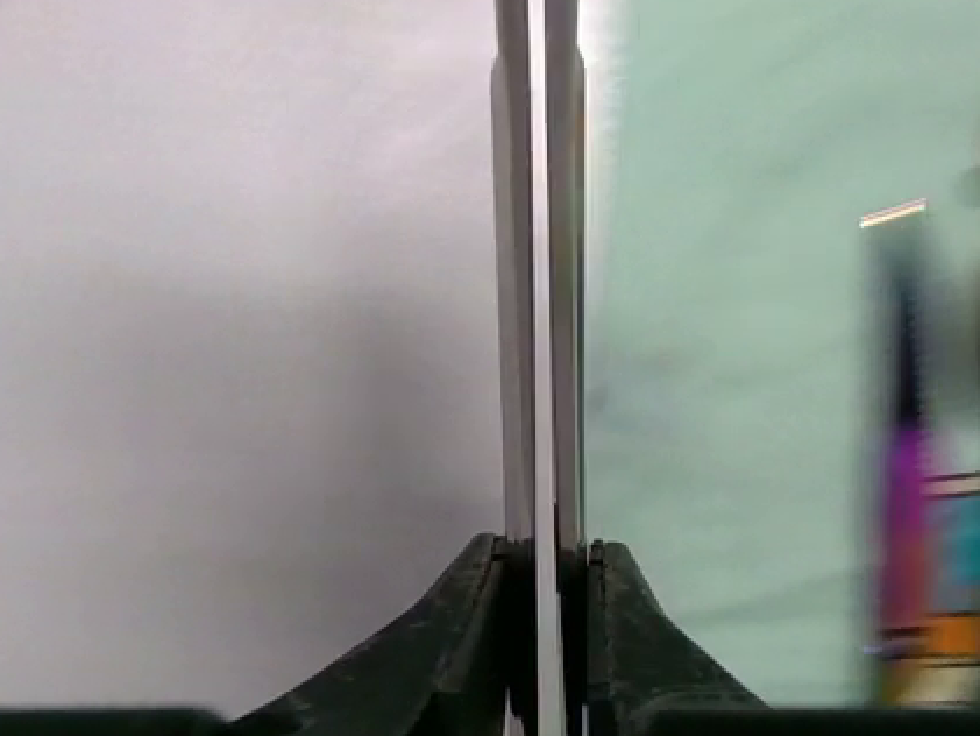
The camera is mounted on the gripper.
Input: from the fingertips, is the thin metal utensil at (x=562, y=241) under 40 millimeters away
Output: no
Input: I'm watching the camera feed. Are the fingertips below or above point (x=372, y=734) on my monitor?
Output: above
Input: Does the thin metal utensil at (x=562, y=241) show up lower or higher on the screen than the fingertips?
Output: higher
